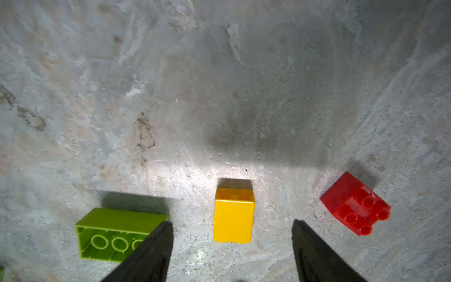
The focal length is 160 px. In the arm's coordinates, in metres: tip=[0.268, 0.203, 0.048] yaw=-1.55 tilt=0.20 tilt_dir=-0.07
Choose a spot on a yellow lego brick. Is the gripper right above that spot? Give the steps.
Yellow lego brick: at (234, 201)
Spot straight below the gripper: (230, 197)
Gap right in the picture ~ 0.003 m
Gap up in the picture ~ -0.002 m
Picture right, in the arm's axes = (cos(yaw), sin(yaw)) = (cos(-1.55), sin(-1.55)) = (0.021, -1.000)
Picture up, in the arm's axes = (-sin(yaw), cos(yaw)) = (1.000, 0.021)
Move = gap right * picture right + gap up * picture up = 0.003 * (0.021, -1.000) + (-0.002) * (1.000, 0.021) = (-0.002, -0.003) m
Target = tip + move = (0.268, 0.203) + (-0.002, -0.003) = (0.266, 0.200) m
Length of the move = sqrt((-0.002)**2 + (-0.003)**2) = 0.004 m
Lined up (within 0.02 m)? 0.004 < 0.02, so yes
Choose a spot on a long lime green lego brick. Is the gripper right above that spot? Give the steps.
Long lime green lego brick: at (111, 231)
Spot straight below the gripper: (230, 197)
Gap right in the picture ~ -0.098 m
Gap up in the picture ~ -0.030 m
Picture right, in the arm's axes = (cos(yaw), sin(yaw)) = (cos(-1.55), sin(-1.55)) = (0.021, -1.000)
Picture up, in the arm's axes = (-sin(yaw), cos(yaw)) = (1.000, 0.021)
Move = gap right * picture right + gap up * picture up = -0.098 * (0.021, -1.000) + (-0.030) * (1.000, 0.021) = (-0.032, 0.097) m
Target = tip + move = (0.268, 0.203) + (-0.032, 0.097) = (0.236, 0.300) m
Length of the move = sqrt((-0.032)**2 + 0.097**2) = 0.102 m
Lined up (within 0.02 m)? 0.102 >= 0.02, so no
